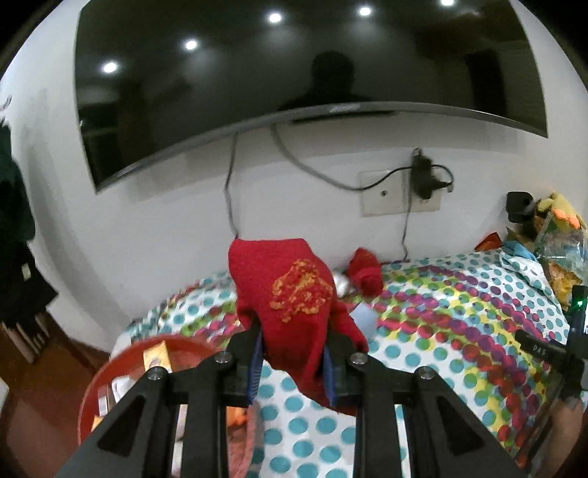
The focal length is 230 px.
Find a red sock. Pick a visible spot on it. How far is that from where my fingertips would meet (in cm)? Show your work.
Where the fingertips would meet: at (289, 313), depth ≈ 13.1 cm
Red sock: at (294, 294), depth ≈ 9.2 cm
Ahead = object depth - fingertip depth = 9.2 - 13.1 = -3.9 cm
Right of the fingertips ≈ 0.2 cm
Down from the fingertips ≈ -1.8 cm
Distance = sqrt(ahead^2 + right^2 + down^2) = sqrt((-3.9)^2 + 0.2^2 + (-1.8)^2) = 4.3 cm
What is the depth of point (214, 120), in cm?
25.6
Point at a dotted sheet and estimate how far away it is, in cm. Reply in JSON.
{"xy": [423, 313], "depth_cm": 32.8}
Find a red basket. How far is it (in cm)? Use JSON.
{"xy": [121, 368], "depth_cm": 29.8}
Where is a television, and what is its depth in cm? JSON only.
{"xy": [294, 74], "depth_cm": 21.6}
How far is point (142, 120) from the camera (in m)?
0.251
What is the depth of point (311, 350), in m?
0.087
